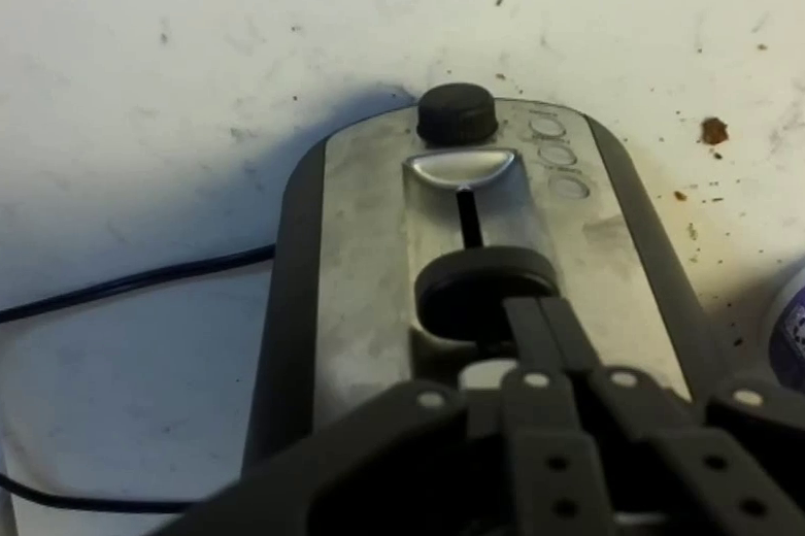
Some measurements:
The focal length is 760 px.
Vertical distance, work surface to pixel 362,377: 15.8 centimeters.
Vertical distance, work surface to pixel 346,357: 14.9 centimeters.
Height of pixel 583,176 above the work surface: 7.4 centimeters.
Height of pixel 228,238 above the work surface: 0.0 centimeters.
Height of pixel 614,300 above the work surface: 13.6 centimeters.
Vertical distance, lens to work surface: 29.0 centimeters.
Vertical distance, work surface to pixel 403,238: 10.4 centimeters.
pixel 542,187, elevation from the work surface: 8.3 centimeters.
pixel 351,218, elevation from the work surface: 8.5 centimeters.
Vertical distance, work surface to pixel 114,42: 0.0 centimeters.
